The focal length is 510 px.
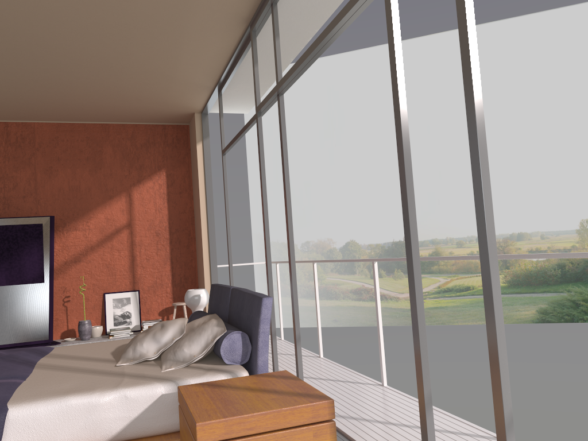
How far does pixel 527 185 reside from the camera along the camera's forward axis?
822 inches

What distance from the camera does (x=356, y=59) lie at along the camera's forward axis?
77.4 ft

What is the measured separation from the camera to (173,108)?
664cm

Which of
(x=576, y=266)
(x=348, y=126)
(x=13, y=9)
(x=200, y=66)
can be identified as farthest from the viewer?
(x=348, y=126)

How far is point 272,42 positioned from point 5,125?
13.2 feet

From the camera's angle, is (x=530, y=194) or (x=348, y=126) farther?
(x=348, y=126)

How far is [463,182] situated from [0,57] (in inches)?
778

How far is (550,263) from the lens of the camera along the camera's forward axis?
2048 centimetres

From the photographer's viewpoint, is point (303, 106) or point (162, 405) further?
point (303, 106)

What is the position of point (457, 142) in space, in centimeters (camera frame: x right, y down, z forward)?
(705, -337, 2190)

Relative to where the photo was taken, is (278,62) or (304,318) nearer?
(278,62)

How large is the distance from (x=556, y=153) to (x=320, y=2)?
64.0 ft

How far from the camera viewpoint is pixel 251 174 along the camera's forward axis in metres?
25.3

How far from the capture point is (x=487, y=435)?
286 centimetres

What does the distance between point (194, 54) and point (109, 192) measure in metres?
2.84

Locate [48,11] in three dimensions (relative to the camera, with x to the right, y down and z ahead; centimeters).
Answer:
(-189, -161, 393)

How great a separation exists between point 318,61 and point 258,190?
6.85 metres

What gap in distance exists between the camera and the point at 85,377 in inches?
111

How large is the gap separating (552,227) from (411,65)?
9120 mm

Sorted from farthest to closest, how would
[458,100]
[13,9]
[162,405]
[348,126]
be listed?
[348,126] → [458,100] → [13,9] → [162,405]

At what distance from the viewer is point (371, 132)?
23.2 meters

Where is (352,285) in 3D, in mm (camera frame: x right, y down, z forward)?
(2665, 2954, 23288)

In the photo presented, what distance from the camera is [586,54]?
66.6ft
